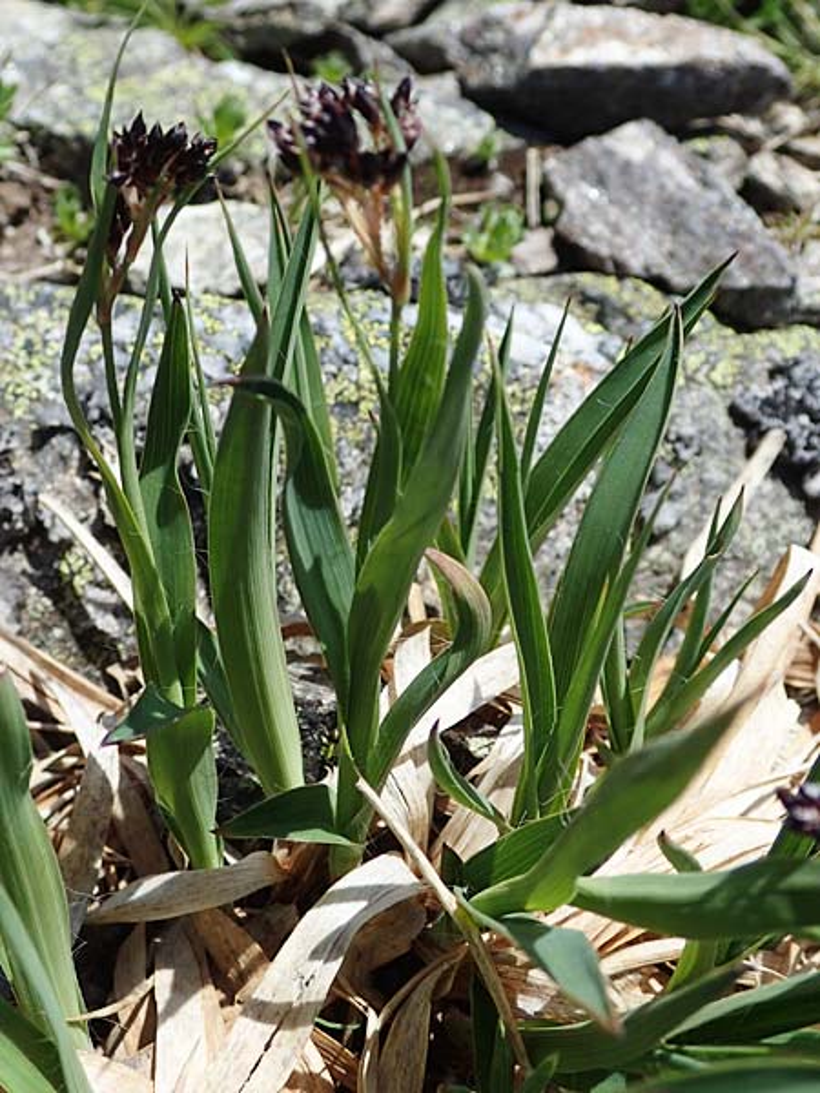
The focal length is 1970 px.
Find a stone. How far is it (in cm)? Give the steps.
Pixel: (666, 221)
Opposite edges: (551, 155), (791, 294)
Size in pixels = √((791 − 551)² + (294 − 155)²) = 277 px
Physical size ≈ 10.0 cm
Depth = focal length × physical size ÷ size in pixels = 1970 × 10.0 ÷ 277 = 71.1 cm
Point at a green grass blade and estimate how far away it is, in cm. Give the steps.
Pixel: (409, 534)
Opposite edges: (354, 756), (481, 286)
Size in pixels = √((481 − 354)² + (756 − 286)²) = 487 px
Physical size ≈ 9.6 cm
Depth = focal length × physical size ÷ size in pixels = 1970 × 9.6 ÷ 487 = 38.8 cm
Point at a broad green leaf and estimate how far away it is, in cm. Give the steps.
Pixel: (257, 549)
Opposite edges: (263, 784), (307, 215)
Size in pixels = √((307 − 263)² + (784 − 215)²) = 571 px
Physical size ≈ 12.0 cm
Depth = focal length × physical size ÷ size in pixels = 1970 × 12.0 ÷ 571 = 41.4 cm
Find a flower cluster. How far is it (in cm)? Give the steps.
Pixel: (359, 163)
Opposite edges: (327, 84), (407, 296)
Size in pixels = √((407 − 327)² + (296 − 84)²) = 227 px
Physical size ≈ 4.2 cm
Depth = focal length × physical size ÷ size in pixels = 1970 × 4.2 ÷ 227 = 36.4 cm
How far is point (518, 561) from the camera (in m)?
0.42
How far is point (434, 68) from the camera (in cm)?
82.6
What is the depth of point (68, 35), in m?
0.80
